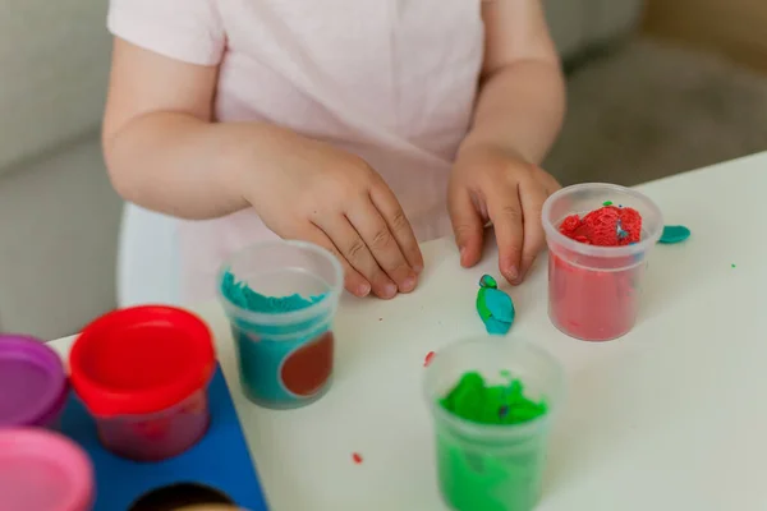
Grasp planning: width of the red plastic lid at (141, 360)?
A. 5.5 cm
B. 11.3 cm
A. 5.5 cm
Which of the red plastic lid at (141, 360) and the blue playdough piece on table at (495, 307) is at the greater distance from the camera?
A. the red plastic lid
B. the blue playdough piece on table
B. the blue playdough piece on table
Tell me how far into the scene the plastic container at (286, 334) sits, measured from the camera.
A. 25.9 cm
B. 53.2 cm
B. 53.2 cm
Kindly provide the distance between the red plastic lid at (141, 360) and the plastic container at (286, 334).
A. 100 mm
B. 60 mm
B. 60 mm
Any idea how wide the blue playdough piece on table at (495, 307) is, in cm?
1.6 cm
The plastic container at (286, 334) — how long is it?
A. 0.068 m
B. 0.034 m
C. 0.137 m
A. 0.068 m
